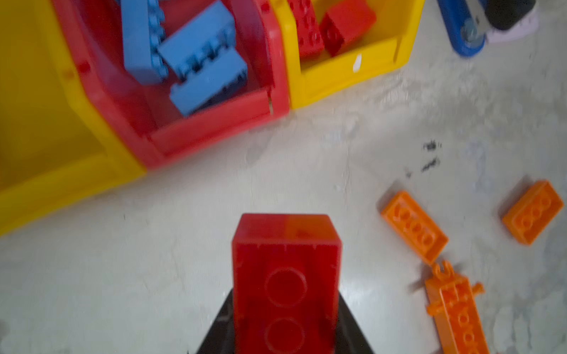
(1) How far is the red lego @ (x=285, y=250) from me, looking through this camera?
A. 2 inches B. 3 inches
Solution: B
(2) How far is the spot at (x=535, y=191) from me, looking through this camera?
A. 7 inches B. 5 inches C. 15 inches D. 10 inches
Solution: D
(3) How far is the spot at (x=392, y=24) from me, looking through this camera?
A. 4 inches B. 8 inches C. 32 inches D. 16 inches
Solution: B
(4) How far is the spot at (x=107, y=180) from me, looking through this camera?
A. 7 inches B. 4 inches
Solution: A
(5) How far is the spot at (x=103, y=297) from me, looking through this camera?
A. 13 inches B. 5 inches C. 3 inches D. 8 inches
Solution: D
